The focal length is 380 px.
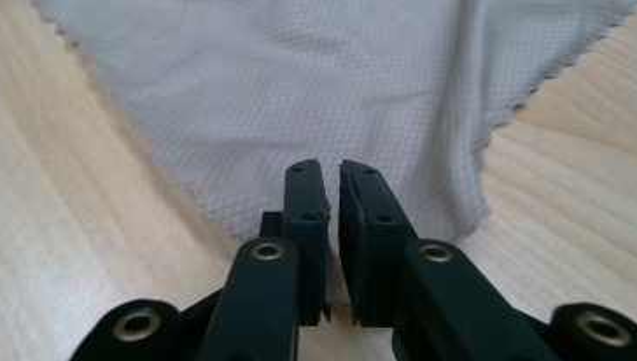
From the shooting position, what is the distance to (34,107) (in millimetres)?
146

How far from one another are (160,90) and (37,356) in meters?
0.100

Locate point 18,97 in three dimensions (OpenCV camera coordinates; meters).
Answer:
(-0.123, -0.034, 0.148)

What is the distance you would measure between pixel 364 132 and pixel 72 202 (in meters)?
0.106

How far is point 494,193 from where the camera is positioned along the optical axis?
0.139m

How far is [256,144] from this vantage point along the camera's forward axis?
13.1 centimetres

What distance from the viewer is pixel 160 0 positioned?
0.178 meters

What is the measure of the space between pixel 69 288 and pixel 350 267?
0.090 metres

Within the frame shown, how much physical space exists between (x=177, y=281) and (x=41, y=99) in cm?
10.0

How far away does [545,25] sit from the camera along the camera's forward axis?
0.183m

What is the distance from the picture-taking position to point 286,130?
5.43 inches

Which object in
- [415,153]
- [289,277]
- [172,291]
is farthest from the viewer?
[415,153]

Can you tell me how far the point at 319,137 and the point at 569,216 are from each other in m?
0.091

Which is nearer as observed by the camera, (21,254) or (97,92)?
(21,254)

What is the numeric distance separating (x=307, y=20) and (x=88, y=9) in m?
0.105

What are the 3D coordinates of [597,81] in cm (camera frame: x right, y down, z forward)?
(12.1, -4.3, 17.0)

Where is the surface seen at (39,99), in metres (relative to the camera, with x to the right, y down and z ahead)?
(-0.114, -0.033, 0.149)

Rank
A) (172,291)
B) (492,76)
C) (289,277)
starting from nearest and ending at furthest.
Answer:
1. (289,277)
2. (172,291)
3. (492,76)

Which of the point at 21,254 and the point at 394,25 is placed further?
the point at 394,25

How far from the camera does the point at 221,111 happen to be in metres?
0.141

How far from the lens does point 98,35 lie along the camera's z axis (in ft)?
0.549

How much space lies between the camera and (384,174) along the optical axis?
0.421 ft

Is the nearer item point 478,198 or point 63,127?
point 478,198
